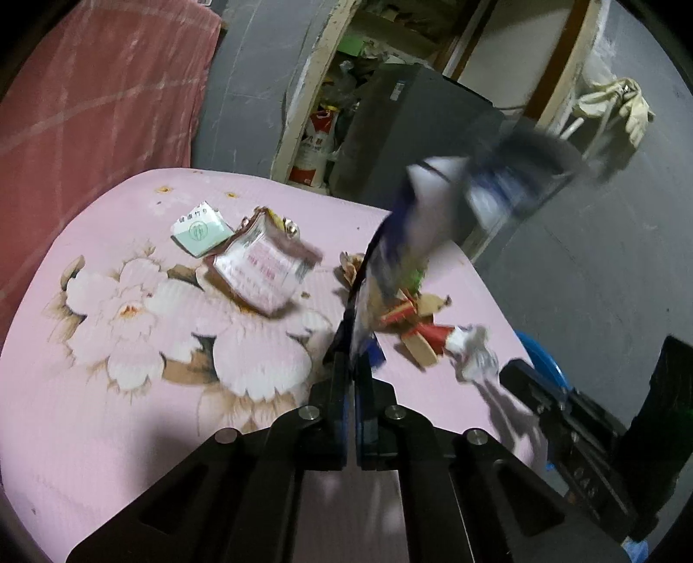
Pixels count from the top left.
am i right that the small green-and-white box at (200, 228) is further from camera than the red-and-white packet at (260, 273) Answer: yes
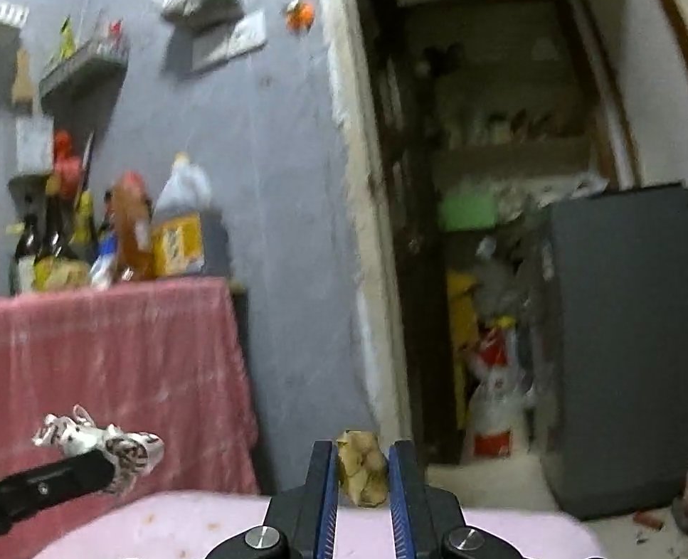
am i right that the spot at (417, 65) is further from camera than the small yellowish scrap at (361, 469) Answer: yes
